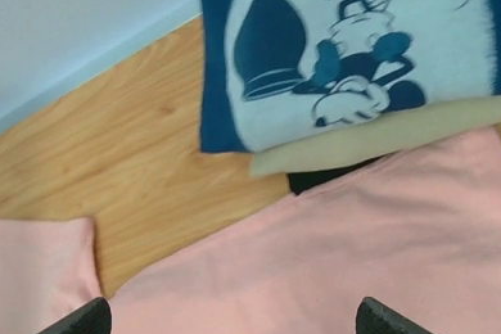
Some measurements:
Is the gripper on the left-hand side of the dark t-shirt located at (328, 177)? Reply YES or NO.
YES.

The beige t-shirt located at (418, 130) is where the dark t-shirt located at (328, 177) has to end up. Which way does it move, left or right?
Right.

Is the gap between the gripper fingertips and the navy t-shirt located at (373, 27) at most 10 cm, measured in a straight line? Reply YES or NO.
NO.

Should the dark t-shirt located at (328, 177) go down or up in the frame in order to reach the navy t-shirt located at (373, 27)?
Up.

If the gripper were moved 40 cm forward, would its fingertips pass beyond the dark t-shirt located at (328, 177)? Reply YES or NO.
YES.

